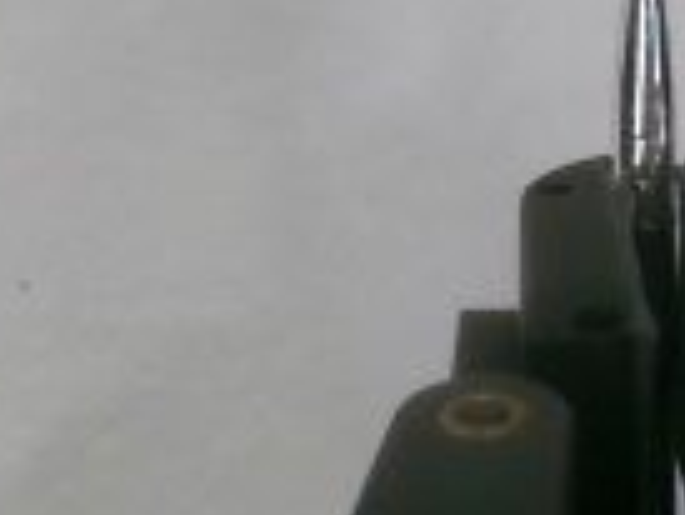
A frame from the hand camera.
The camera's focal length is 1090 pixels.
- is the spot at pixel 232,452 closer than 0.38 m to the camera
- yes
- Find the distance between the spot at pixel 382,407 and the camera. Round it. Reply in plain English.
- The camera is 0.15 m from the spot at pixel 382,407.
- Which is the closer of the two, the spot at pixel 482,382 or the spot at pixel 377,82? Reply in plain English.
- I'd say the spot at pixel 482,382.
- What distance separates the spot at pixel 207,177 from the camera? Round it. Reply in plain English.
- The camera is 0.17 m from the spot at pixel 207,177.
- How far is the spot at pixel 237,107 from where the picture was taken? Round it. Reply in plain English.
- Maybe 0.17 m.
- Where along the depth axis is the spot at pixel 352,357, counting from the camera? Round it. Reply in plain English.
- 0.16 m from the camera.
